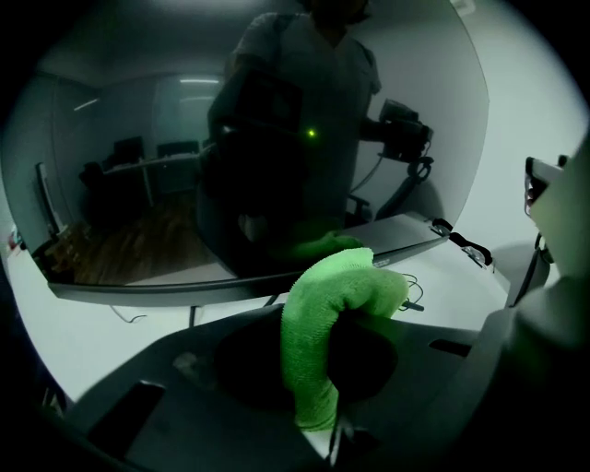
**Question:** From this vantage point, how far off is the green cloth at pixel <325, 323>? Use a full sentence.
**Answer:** Along the camera's viewing axis, the green cloth at pixel <325, 323> is 6.6 centimetres out.

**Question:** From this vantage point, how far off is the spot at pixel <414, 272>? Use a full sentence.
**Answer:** Along the camera's viewing axis, the spot at pixel <414, 272> is 33.4 centimetres out.

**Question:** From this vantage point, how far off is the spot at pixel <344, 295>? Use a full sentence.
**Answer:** Along the camera's viewing axis, the spot at pixel <344, 295> is 6.9 centimetres out.

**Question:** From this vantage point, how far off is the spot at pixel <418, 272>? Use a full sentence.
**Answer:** Along the camera's viewing axis, the spot at pixel <418, 272> is 32.9 centimetres out.

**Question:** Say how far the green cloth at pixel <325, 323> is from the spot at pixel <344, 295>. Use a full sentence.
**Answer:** The distance separating the green cloth at pixel <325, 323> and the spot at pixel <344, 295> is roughly 1.8 centimetres.

